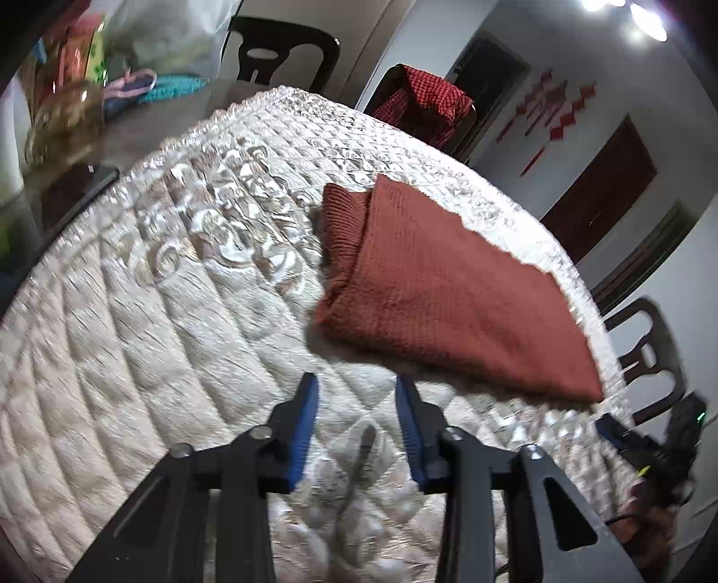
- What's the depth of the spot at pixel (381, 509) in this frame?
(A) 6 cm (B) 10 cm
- B
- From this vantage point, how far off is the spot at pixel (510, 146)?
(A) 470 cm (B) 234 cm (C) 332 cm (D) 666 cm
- B
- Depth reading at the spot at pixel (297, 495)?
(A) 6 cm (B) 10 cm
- B
